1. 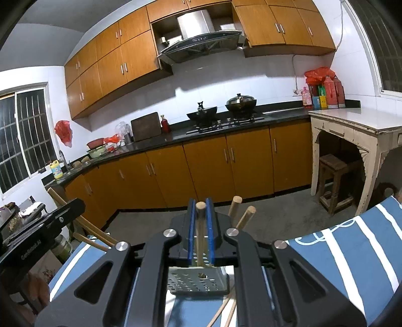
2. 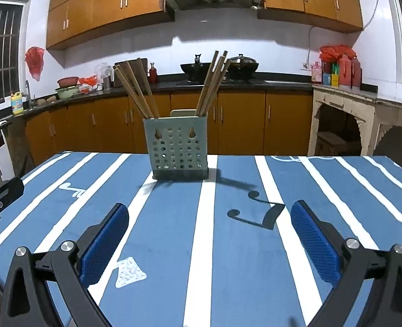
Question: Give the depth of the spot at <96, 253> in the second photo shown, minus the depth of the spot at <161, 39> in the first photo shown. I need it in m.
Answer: -1.33

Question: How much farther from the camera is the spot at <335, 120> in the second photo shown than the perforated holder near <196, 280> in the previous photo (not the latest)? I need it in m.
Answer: 1.16

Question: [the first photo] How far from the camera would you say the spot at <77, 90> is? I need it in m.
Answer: 1.52

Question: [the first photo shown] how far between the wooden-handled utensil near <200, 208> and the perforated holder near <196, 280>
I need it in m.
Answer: 0.19

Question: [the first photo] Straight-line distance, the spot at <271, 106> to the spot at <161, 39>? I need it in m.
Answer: 1.58

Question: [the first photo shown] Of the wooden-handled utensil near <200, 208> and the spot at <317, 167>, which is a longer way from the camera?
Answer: spot at <317, 167>

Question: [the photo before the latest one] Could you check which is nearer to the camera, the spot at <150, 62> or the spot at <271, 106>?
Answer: spot at <150, 62>

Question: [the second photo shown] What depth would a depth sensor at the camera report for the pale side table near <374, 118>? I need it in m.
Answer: 0.62

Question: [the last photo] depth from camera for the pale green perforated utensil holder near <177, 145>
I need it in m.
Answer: 0.41

